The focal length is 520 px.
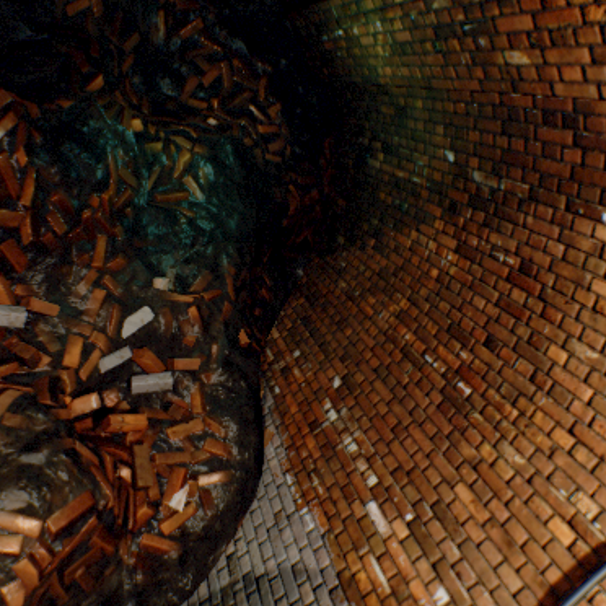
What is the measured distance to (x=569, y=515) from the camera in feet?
9.25

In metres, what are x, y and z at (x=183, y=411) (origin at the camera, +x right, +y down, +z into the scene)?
(-0.96, 0.85, 4.06)

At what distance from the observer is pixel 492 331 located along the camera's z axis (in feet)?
12.1

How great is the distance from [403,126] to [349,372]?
2.29m

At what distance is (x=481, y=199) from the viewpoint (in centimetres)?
389

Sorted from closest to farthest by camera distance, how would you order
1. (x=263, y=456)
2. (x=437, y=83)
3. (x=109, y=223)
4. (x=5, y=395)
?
(x=5, y=395) < (x=437, y=83) < (x=109, y=223) < (x=263, y=456)

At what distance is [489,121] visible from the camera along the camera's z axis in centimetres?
363

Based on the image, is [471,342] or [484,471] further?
[471,342]

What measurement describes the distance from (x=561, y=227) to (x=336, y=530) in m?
2.45

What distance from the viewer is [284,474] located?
4269 mm

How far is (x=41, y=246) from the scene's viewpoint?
3.58 meters

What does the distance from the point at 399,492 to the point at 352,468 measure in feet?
1.54

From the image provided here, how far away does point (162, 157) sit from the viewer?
4.72 m

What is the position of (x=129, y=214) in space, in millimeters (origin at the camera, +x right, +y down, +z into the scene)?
(-1464, -744, 4270)

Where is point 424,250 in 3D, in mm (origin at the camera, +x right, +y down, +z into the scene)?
(1029, -459, 4580)

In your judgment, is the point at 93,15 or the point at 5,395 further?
the point at 93,15

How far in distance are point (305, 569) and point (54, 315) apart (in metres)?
2.53

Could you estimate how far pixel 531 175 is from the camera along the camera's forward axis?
11.1 ft

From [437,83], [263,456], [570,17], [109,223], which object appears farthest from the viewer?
[263,456]

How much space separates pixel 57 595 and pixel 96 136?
3214mm

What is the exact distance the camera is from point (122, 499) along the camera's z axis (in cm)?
362

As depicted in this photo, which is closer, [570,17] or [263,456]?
[570,17]

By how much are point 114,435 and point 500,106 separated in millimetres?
3598
